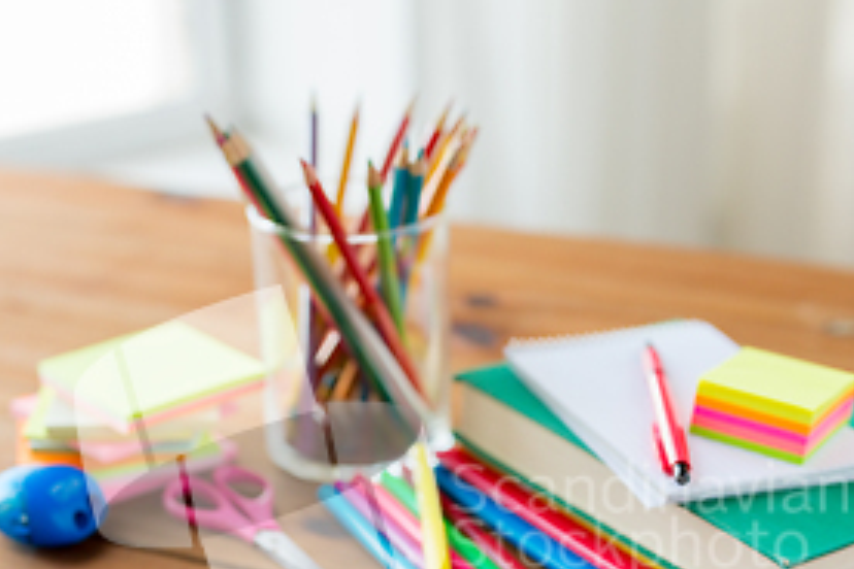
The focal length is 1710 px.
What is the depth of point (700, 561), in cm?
59.8
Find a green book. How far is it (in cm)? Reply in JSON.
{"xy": [762, 524], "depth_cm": 58.3}
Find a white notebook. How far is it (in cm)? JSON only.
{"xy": [629, 412], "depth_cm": 64.0}
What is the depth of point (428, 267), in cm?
67.8
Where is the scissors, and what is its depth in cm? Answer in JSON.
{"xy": [242, 517], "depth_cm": 66.7}
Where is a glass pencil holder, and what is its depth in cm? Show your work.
Location: (326, 363)
Edges: (341, 480), (357, 208)
Apparent size = √((357 − 341)² + (480 − 208)²) = 272 px
Physical size ≈ 10.7 cm
Distance from the camera = focal length × physical size ÷ apparent size = 1710 × 10.7 ÷ 272 = 67.3 cm
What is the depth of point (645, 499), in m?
0.604
